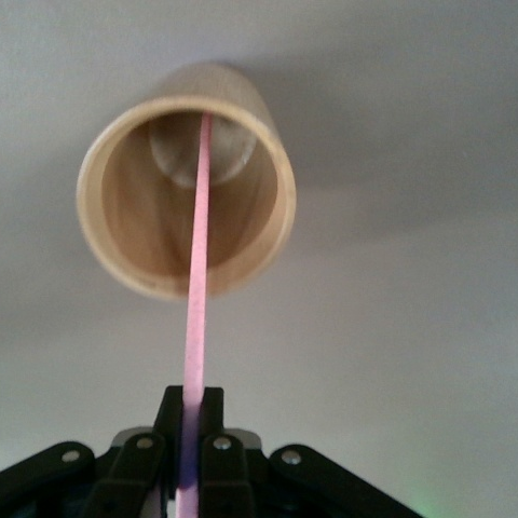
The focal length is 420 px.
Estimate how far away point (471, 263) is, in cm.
30.9
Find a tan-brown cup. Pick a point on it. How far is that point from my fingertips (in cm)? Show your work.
Where the fingertips would meet: at (196, 412), depth ≈ 16.4 cm
Tan-brown cup: at (136, 193), depth ≈ 20.7 cm
Forward = object depth − fingertip depth = 20.7 − 16.4 = 4.3 cm
Right of the fingertips ≈ -3.3 cm
Down from the fingertips ≈ -9.3 cm
Straight-line distance = √(forward² + right² + down²) = √(4.3² + (-3.3)² + (-9.3)²) = 10.8 cm
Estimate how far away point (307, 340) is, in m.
0.349
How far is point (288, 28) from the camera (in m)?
0.233
